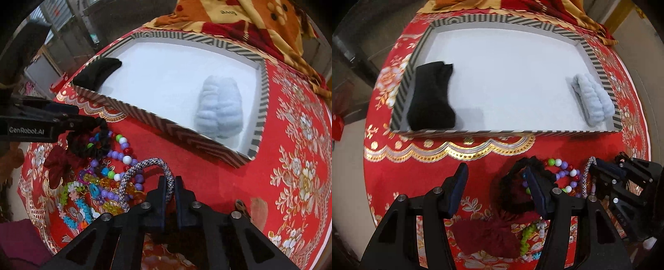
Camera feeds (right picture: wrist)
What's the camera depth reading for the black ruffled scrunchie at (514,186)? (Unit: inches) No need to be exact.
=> 5 inches, roughly.
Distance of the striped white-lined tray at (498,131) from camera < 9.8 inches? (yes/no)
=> yes
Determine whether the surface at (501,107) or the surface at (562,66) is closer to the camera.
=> Pretty sure it's the surface at (501,107).
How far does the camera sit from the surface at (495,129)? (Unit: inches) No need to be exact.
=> Depth: 6 inches.
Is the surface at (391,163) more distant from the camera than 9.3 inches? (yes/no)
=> no
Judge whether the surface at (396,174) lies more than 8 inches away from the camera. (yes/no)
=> no
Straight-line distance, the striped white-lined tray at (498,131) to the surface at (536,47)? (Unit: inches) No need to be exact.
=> approx 8 inches
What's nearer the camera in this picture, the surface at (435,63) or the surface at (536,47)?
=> The surface at (435,63) is nearer the lens.
